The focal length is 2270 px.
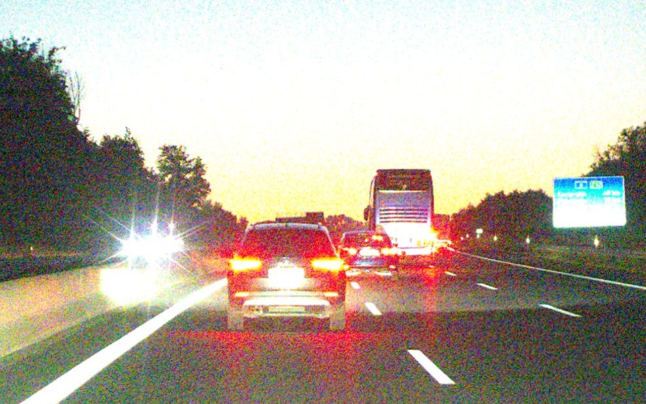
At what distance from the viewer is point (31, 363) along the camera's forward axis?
2498 cm

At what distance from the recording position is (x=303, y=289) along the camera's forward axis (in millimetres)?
31385

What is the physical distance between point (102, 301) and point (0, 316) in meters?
11.5

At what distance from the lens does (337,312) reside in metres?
31.6

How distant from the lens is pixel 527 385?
2241 centimetres

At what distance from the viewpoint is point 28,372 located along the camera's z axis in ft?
77.8

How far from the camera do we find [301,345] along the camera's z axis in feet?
96.2

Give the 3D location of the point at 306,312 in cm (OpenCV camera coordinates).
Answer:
(-23, 152, 3143)

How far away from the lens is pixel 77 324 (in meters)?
32.4

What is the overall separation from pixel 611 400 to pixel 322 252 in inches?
461

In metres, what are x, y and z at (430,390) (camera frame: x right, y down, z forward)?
(1.04, 1.80, 21.77)

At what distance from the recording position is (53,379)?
74.3 ft

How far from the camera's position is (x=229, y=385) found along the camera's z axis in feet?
72.3

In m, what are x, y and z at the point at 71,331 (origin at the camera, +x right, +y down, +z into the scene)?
(-3.49, 1.78, 31.42)
